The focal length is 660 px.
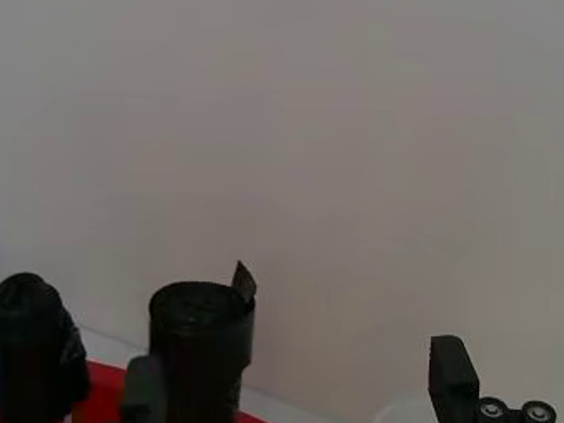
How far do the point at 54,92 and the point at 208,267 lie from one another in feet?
0.502

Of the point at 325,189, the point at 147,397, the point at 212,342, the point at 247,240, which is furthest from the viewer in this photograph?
the point at 247,240

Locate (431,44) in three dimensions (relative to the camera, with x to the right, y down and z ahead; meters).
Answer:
(0.074, -0.083, 0.320)

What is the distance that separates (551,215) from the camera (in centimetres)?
34.2

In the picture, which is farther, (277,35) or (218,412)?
(277,35)

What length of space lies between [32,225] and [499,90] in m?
0.343

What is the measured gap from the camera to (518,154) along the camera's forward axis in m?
0.332

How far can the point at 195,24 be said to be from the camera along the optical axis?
0.361 meters

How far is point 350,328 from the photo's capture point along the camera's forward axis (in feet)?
1.405

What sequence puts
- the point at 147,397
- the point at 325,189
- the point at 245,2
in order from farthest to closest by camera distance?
the point at 325,189, the point at 245,2, the point at 147,397

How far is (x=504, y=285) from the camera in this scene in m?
0.373

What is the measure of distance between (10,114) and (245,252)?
0.612ft

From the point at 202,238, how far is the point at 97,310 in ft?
0.408

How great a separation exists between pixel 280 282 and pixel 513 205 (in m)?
0.156

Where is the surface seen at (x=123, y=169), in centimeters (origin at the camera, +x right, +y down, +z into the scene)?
(-10.4, -2.8, 43.0)

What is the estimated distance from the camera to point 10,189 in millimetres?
475

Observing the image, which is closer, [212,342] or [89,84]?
[212,342]

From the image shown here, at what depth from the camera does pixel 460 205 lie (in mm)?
358

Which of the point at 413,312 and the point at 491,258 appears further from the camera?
the point at 413,312

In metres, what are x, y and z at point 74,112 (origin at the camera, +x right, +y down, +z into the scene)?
(-0.135, -0.065, 0.422)

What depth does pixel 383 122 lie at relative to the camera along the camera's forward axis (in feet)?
1.149

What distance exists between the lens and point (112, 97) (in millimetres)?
406

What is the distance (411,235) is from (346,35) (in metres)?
0.121
